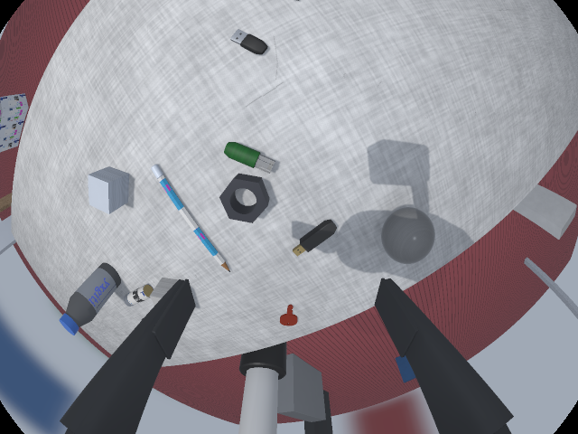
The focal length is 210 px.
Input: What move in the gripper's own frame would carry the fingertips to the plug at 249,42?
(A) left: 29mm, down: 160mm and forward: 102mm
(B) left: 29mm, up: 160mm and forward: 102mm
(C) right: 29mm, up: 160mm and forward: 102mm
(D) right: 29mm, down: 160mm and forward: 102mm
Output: B
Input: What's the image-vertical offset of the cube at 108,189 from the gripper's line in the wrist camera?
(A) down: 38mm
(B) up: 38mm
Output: B
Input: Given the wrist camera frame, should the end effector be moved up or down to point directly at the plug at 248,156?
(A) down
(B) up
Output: B
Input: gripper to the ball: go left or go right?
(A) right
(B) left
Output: A
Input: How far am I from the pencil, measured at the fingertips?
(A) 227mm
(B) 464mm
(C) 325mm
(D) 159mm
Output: D
